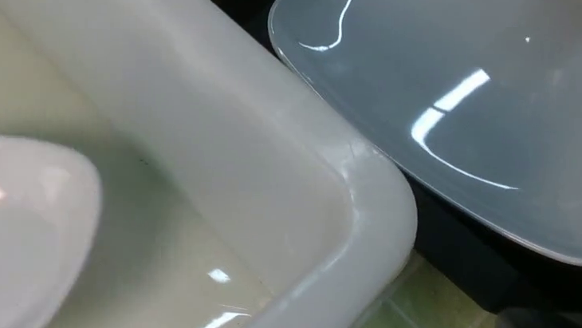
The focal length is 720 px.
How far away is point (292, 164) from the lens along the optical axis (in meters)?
0.252

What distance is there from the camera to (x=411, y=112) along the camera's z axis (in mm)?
402

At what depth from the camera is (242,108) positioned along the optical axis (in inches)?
10.08

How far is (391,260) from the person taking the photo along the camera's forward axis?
0.232 metres

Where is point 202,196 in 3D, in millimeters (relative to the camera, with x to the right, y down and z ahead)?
(-44, 16, 354)

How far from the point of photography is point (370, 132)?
38.6cm

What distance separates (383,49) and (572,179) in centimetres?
12.7

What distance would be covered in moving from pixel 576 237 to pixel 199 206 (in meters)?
0.187

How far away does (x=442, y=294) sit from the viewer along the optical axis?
1.173ft

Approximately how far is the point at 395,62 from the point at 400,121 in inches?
1.62

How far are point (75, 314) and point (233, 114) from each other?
156 mm

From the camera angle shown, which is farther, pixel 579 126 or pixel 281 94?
pixel 579 126

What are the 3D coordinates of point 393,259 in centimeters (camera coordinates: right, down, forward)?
(3.3, 3.1, 23.3)

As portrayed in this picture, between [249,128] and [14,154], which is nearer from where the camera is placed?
[249,128]

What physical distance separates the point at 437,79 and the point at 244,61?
0.188 meters

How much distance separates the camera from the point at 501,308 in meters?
0.328

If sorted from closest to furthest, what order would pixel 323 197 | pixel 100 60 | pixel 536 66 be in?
pixel 323 197 → pixel 100 60 → pixel 536 66

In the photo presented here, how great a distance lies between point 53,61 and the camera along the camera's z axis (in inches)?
16.30

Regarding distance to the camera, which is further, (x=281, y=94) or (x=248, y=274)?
(x=248, y=274)

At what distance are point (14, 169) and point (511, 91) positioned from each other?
0.275 m

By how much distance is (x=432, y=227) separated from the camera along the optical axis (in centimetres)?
34.6

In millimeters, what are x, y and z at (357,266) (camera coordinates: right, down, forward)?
(21, 32, 225)

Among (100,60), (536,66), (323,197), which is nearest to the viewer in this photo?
(323,197)
